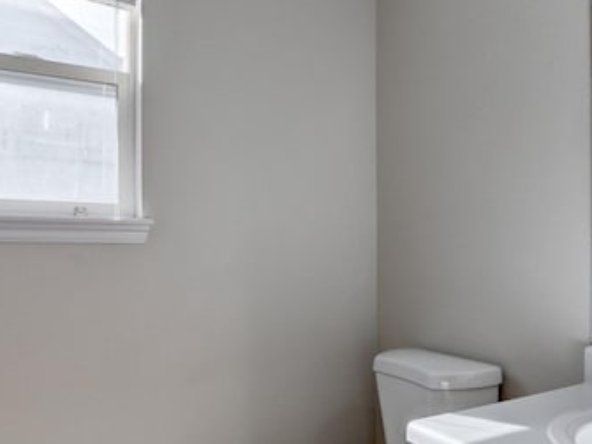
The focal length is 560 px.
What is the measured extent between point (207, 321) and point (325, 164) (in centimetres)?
71

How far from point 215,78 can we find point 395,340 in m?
1.13

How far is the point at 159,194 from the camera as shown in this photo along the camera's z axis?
1861 mm

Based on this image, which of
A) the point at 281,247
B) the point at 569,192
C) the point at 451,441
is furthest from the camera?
the point at 281,247

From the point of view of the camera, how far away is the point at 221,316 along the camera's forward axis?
6.32ft

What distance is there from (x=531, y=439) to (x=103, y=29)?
169cm

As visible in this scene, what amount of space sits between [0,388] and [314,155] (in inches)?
47.6

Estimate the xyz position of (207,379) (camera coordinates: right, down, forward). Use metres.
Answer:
(-0.29, 0.52, 1.89)

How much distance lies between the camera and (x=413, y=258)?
1996mm

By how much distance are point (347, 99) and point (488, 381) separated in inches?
47.0

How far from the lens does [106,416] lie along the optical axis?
1.76 metres

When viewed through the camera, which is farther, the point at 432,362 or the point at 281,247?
the point at 281,247

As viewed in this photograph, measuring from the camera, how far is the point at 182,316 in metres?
1.87

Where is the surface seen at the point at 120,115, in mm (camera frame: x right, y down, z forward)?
(-529, -325, 1874)

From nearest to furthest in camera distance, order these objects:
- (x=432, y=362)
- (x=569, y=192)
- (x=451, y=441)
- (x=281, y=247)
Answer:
1. (x=451, y=441)
2. (x=569, y=192)
3. (x=432, y=362)
4. (x=281, y=247)

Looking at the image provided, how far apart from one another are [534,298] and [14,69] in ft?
5.27

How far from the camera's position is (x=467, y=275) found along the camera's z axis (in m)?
1.74

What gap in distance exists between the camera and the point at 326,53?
7.11 ft

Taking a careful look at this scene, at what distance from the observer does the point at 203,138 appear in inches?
76.2

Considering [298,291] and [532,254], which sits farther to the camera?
[298,291]

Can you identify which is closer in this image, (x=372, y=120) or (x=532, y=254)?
(x=532, y=254)

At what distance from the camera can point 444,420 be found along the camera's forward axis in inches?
42.1

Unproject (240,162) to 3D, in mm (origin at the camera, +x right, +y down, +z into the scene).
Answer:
(-179, -198, 1987)
